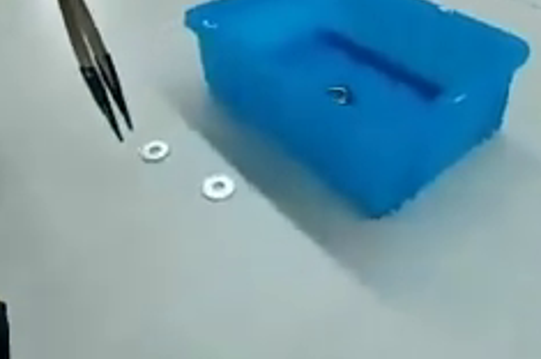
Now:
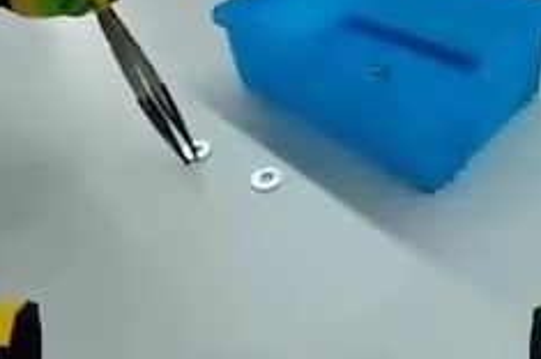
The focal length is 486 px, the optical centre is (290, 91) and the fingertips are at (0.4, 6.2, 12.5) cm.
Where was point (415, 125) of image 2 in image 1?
[371, 149]
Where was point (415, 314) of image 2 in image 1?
[349, 336]
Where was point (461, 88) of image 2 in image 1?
[423, 117]
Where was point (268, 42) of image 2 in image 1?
[237, 51]
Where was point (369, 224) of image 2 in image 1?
[314, 245]
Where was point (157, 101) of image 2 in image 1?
[102, 77]
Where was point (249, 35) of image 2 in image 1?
[219, 42]
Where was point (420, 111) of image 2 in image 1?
[378, 136]
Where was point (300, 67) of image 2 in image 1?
[265, 80]
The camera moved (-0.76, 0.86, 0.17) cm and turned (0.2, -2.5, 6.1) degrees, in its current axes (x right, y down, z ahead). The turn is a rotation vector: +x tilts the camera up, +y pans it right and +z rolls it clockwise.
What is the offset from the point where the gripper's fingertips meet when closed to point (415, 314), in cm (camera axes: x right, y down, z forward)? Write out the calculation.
Same point in image 1: (349, 336)
Lens distortion: too large to triangulate
Estimated depth ~ 15.9 cm
Right of the camera ~ 4.5 cm
Down from the camera ~ 8.1 cm
Offset = (right, down, depth) - fingertips = (4.5, 8.1, 15.9) - (0.4, 6.2, 12.5) = (4.1, 1.9, 3.4) cm
Between the fingers? no
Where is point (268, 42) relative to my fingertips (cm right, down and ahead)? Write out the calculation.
Same point in image 1: (237, 51)
Lens distortion: small
With the camera's turn undone = (237, 51) rotated by (-0.2, 2.5, -6.1) degrees = (255, 58)
Shift in y = 58 - 42 = 16 px
Pixels from centre = 58 - 91 = -33 px
Depth = (focal length * move down - pixels from centre * move ahead) / shift = (486 * 0.86 - (-33) * 0.17) / 16 = (417.96 - (-5.61)) / 16 = 423.57 / 16 = 26.5 cm
Right of the camera = (x - centre x) * depth / focal length = (268 - 290) * 26.5 / 486 = -1.2 cm
Down from the camera = (y - centre y) * depth / focal length = (42 - 91) * 26.5 / 486 = -2.7 cm
Offset = (right, down, depth) - fingertips = (-1.2, -2.7, 26.5) - (0.4, 6.2, 12.5) = (-1.6, -8.9, 14.0) cm
Between the fingers? no
